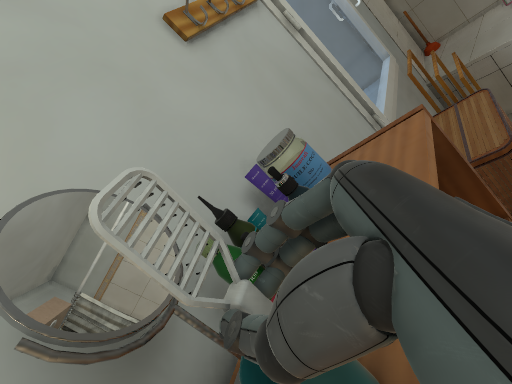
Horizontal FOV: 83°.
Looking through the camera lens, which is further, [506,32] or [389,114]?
[506,32]

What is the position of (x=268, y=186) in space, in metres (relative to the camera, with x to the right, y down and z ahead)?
(0.023, -0.010, 0.547)

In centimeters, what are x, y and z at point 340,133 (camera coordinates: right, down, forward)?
(28.2, -19.6, 97.3)

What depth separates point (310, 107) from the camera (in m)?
0.919

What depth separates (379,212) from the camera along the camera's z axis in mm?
93

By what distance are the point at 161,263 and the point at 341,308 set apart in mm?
109

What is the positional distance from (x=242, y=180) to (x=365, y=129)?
71.7 centimetres

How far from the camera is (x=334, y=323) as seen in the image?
85mm

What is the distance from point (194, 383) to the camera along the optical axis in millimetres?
392

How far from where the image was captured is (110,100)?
491 millimetres

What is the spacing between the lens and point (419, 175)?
0.391 m

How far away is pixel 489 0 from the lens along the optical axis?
87.10 inches

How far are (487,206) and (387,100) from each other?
0.906 metres

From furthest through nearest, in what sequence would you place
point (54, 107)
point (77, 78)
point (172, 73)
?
point (172, 73)
point (77, 78)
point (54, 107)

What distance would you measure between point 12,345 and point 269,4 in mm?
1138

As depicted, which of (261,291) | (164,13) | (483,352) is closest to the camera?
(483,352)

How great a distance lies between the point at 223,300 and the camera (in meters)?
0.181

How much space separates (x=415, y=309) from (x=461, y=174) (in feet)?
1.996

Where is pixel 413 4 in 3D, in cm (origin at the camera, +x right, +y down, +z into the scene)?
(133.7, -159.2, 247.2)

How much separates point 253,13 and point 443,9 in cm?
231.4

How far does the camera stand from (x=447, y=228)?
7.2 centimetres

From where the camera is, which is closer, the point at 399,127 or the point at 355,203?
the point at 355,203

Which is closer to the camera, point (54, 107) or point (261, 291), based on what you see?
point (261, 291)
